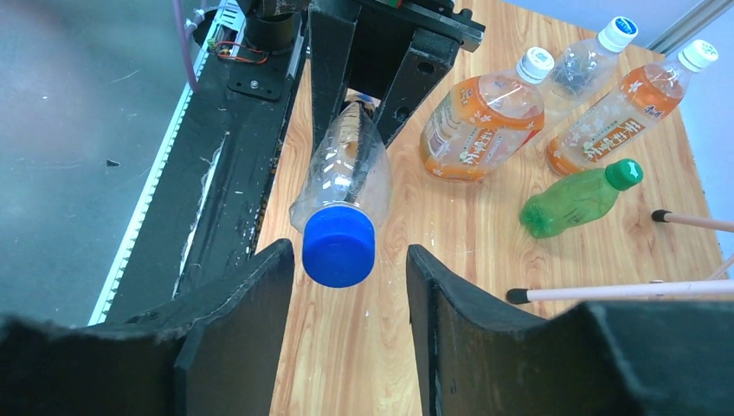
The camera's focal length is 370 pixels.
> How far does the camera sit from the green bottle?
42.7 cm.
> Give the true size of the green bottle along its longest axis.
15.6 cm.
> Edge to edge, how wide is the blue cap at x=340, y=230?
2.9 cm.
